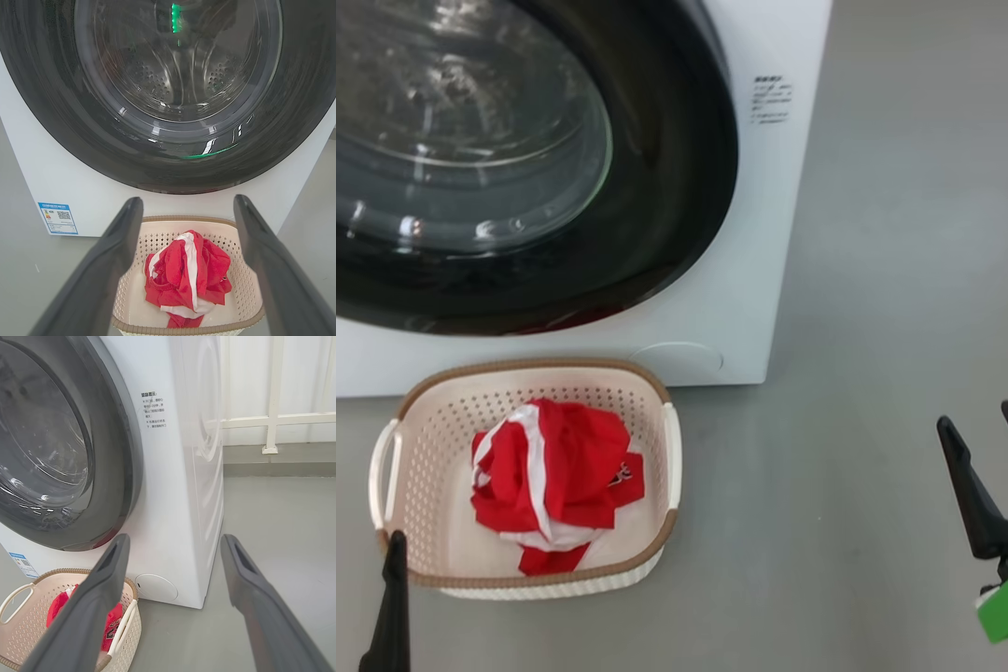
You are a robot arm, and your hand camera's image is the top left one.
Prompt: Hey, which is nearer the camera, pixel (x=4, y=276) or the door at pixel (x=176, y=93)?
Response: the door at pixel (x=176, y=93)

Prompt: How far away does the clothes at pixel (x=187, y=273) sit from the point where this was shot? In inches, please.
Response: 15.7 in

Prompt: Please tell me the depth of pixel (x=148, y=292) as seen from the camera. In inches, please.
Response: 18.4 in

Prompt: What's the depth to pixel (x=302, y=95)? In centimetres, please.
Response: 33.1 cm

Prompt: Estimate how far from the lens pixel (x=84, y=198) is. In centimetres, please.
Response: 52.9 cm

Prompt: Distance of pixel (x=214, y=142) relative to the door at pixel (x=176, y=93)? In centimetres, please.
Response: 11.2 cm

